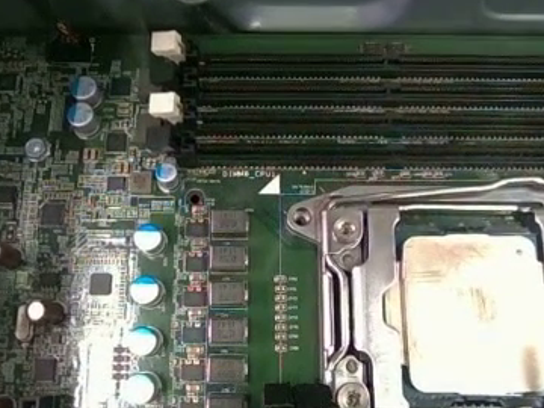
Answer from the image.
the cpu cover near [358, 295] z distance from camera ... 17 cm.
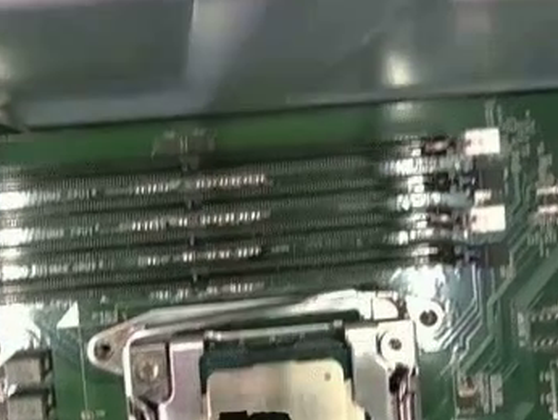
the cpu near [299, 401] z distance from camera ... 18 cm.
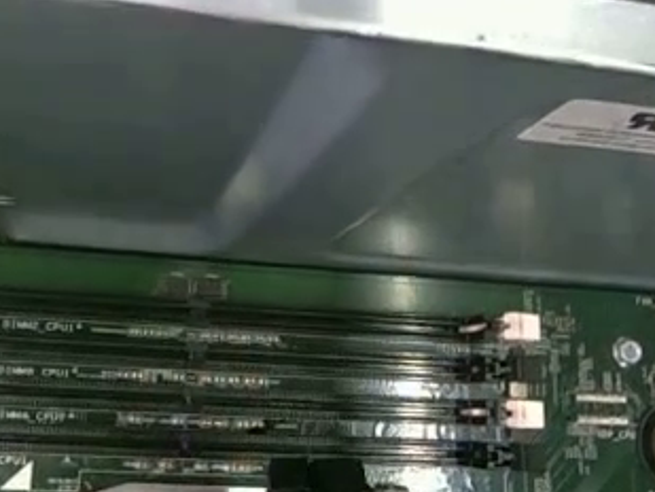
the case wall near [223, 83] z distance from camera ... 11 cm.
